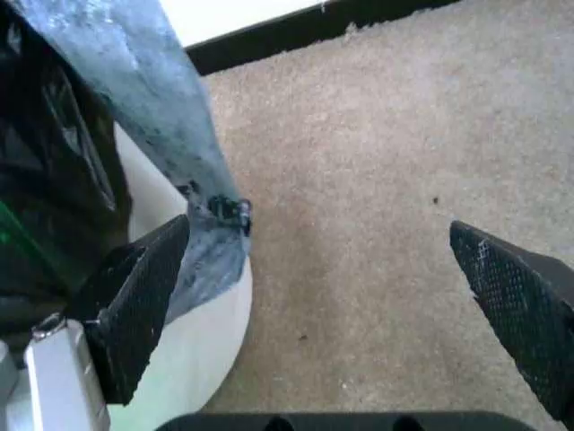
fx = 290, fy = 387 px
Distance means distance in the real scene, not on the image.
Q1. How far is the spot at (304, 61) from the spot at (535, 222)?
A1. Roughly 40.0 centimeters.

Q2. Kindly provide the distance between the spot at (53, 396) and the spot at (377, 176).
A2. Roughly 36.8 centimeters.

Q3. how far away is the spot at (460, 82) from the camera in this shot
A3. Roughly 41.6 centimeters.

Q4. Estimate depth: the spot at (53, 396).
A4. Roughly 5.5 centimeters.

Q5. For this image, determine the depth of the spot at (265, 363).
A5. Roughly 29.9 centimeters.

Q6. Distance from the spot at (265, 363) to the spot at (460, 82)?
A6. Roughly 39.6 centimeters.

